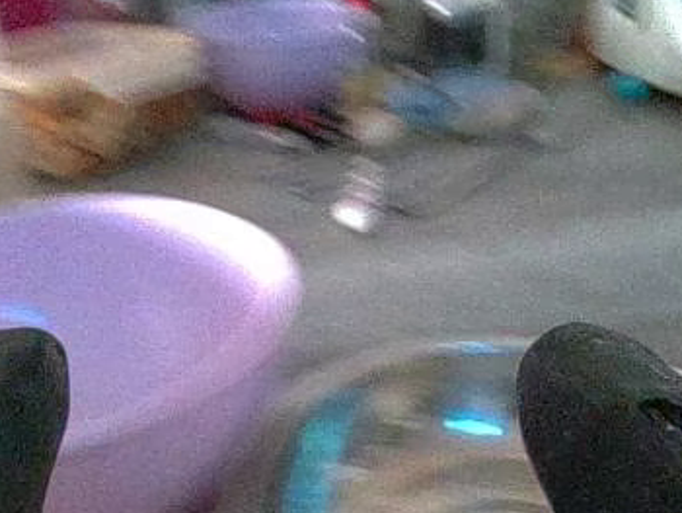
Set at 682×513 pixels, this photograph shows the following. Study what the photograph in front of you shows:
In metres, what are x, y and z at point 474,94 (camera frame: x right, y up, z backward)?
(0.083, 0.102, -0.529)

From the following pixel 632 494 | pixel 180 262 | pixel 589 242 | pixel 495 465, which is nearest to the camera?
pixel 632 494

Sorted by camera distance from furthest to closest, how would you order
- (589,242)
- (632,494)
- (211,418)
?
(589,242) → (211,418) → (632,494)

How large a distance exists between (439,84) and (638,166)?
0.570 feet

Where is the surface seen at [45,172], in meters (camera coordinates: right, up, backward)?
(-0.170, 0.049, -0.446)

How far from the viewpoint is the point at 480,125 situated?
483 mm

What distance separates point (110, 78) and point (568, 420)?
15.13 inches

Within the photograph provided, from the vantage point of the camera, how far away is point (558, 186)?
1.315 feet

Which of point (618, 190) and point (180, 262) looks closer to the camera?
point (180, 262)

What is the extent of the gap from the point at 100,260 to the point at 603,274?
19.0cm

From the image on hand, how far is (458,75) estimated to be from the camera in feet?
1.876

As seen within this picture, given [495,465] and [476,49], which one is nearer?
[495,465]

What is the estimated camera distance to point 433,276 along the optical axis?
0.322 metres

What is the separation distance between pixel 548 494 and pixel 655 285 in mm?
231

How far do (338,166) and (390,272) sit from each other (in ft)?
0.405

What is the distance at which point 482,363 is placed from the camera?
8.67 inches

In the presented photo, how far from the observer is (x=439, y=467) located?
204 mm

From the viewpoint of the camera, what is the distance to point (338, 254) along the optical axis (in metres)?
0.344

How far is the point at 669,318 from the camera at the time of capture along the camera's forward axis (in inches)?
11.05

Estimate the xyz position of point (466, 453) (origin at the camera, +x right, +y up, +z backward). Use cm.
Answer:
(3.2, -5.1, -20.8)

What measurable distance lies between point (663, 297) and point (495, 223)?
88mm

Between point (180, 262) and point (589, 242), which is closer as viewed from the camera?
point (180, 262)

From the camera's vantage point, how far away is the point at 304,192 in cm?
40.6
